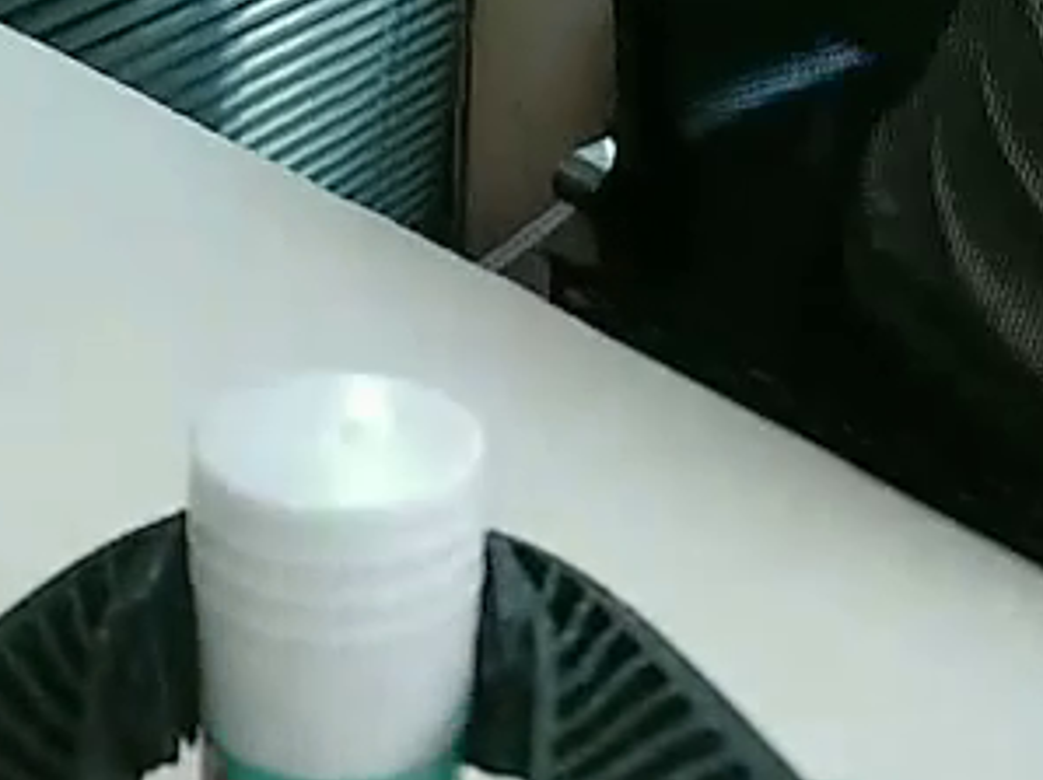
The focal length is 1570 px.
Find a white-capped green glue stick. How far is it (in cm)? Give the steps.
Pixel: (330, 715)
Edge pixels: (201, 773), (453, 773)
Size in the image = 453 - 201 = 252 px
True size: about 2.1 cm
Depth = focal length * true size / size in the image = 1570 * 2.1 / 252 = 13.1 cm
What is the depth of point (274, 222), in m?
0.584
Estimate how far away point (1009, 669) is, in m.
0.460
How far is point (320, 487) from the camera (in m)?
0.121
